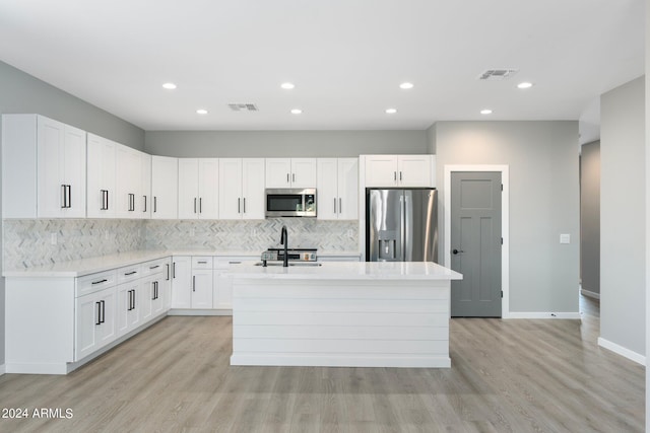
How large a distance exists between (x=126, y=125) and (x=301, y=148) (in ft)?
8.25

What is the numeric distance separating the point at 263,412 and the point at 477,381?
181 centimetres

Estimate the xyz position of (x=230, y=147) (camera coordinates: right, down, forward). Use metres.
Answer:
(-1.48, -1.07, 6.32)

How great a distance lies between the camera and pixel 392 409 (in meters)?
2.93

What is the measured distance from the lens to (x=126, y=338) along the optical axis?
4.60m

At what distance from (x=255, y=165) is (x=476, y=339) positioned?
12.3 feet

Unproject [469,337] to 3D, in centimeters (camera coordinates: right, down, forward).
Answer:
(168, 141, 474)

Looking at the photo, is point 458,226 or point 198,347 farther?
point 458,226

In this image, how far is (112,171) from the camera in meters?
4.75

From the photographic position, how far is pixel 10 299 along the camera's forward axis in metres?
3.54

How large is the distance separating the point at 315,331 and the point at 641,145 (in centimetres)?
362

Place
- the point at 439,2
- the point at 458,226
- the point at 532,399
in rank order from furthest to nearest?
the point at 458,226 → the point at 532,399 → the point at 439,2

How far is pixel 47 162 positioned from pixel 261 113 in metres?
2.47

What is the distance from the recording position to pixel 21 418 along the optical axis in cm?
279

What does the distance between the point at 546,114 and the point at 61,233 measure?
5986 mm

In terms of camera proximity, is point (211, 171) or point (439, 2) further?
point (211, 171)

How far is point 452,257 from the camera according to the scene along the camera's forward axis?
18.6ft

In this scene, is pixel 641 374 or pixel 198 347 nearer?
pixel 641 374

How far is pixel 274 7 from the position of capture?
2633mm

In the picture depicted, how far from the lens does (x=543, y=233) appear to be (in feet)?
18.5

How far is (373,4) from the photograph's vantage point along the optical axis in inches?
102

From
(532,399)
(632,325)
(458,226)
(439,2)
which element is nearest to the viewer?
(439,2)

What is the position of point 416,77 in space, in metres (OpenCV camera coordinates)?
(0.89, -1.34, 3.93)
